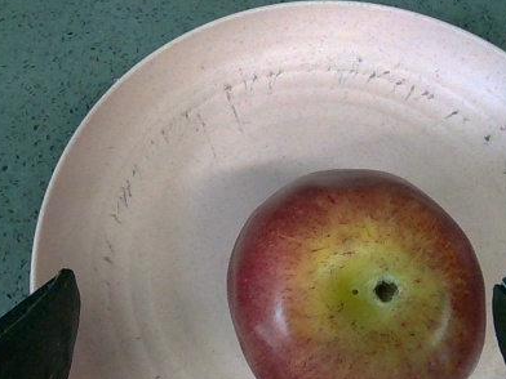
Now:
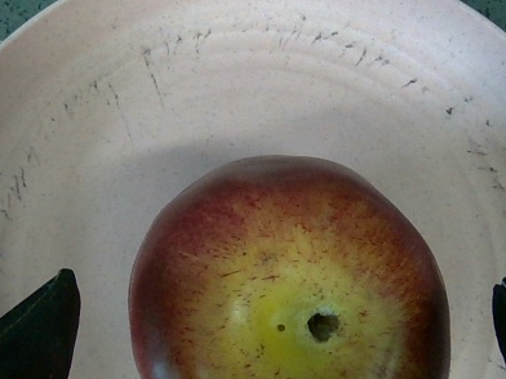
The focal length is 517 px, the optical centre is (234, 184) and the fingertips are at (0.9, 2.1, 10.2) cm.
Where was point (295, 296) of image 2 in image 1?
[366, 267]
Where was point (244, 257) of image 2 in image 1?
[328, 238]
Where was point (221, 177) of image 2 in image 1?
[304, 183]
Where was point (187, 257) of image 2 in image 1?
[285, 238]
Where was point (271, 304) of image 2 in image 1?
[348, 273]
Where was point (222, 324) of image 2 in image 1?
[313, 286]
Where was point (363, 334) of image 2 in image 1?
[418, 296]
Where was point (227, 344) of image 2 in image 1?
[317, 300]
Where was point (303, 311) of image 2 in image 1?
[372, 279]
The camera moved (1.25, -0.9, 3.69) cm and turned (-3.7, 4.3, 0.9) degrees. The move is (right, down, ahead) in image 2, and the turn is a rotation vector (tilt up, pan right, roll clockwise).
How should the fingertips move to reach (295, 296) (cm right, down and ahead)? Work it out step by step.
Match in image 1: (366, 267)
Lens distortion: small
Without the rotation = (366, 267) rotated by (3.7, -4.3, -0.9) degrees = (325, 230)
Disparity in y = 230 - 296 = -66 px
Pixels from centre = 230 - 184 = 46 px
Depth = (focal length * move down - pixels from centre * move ahead) / disparity = (517 * (-0.9) - 46 * 3.69) / (-66) = (-465.3 - 169.74) / (-66) = -635.04 / (-66) = 9.6 cm
Right of the camera = (x - centre x) * depth / focal length = (295 - 234) * 9.6 / 517 = 1.1 cm
Down from the camera = (y - centre y) * depth / focal length = (296 - 184) * 9.6 / 517 = 2.1 cm
Offset = (right, down, depth) - fingertips = (1.1, 2.1, 9.6) - (0.9, 2.1, 10.2) = (0.2, 0.0, -0.6) cm
Would closing now pinch that exact spot? yes
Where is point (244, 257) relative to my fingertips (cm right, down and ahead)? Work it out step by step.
Match in image 1: (328, 238)
Lens distortion: small
Without the rotation = (328, 238) rotated by (3.7, -4.3, -0.9) degrees = (289, 203)
Disparity in y = 203 - 257 = -54 px
Pixels from centre = 203 - 184 = 19 px
Depth = (focal length * move down - pixels from centre * move ahead) / disparity = (517 * (-0.9) - 19 * 3.69) / (-54) = (-465.3 - 70.11) / (-54) = -535.41 / (-54) = 9.9 cm
Right of the camera = (x - centre x) * depth / focal length = (244 - 234) * 9.9 / 517 = 0.2 cm
Down from the camera = (y - centre y) * depth / focal length = (257 - 184) * 9.9 / 517 = 1.4 cm
Offset = (right, down, depth) - fingertips = (0.2, 1.4, 9.9) - (0.9, 2.1, 10.2) = (-0.7, -0.7, -0.3) cm
Would closing now pinch that exact spot? yes
